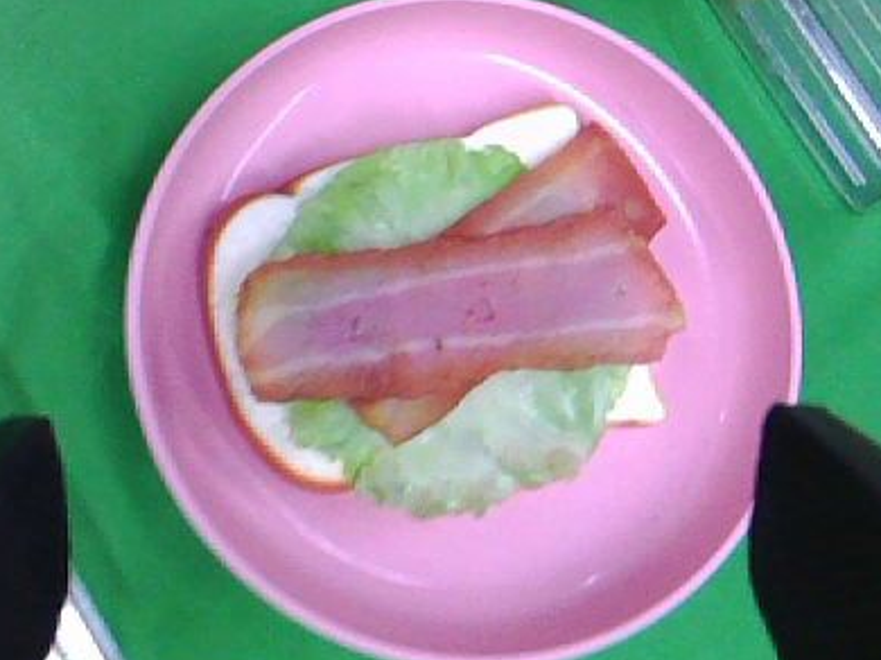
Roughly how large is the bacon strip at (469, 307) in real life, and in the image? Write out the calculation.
Actual size ≈ 13.2 cm
Opposite edges: (238, 341), (665, 279)
Size in pixels = √((665 - 238)² + (341 - 279)²) = 431 px
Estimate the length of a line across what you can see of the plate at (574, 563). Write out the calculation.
Actual size ≈ 20.2 cm
Opposite edges: (341, 641), (577, 15)
Size in pixels = √((577 - 341)² + (641 - 15)²) = 669 px
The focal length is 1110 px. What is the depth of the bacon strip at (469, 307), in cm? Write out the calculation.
Depth = focal length × actual size / size in pixels = 1110 × 13.2 / 431 = 34.0 cm
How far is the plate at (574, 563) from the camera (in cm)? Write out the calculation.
Depth = focal length × actual size / size in pixels = 1110 × 20.2 / 669 = 33.5 cm
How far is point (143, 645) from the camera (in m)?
0.329
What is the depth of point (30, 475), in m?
0.109
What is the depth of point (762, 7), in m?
0.405
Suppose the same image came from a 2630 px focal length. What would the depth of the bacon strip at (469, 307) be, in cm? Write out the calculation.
Depth = focal length × actual size / size in pixels = 2630 × 13.2 / 431 = 80.5 cm
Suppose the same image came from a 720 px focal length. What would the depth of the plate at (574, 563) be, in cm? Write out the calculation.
Depth = focal length × actual size / size in pixels = 720 × 20.2 / 669 = 21.7 cm
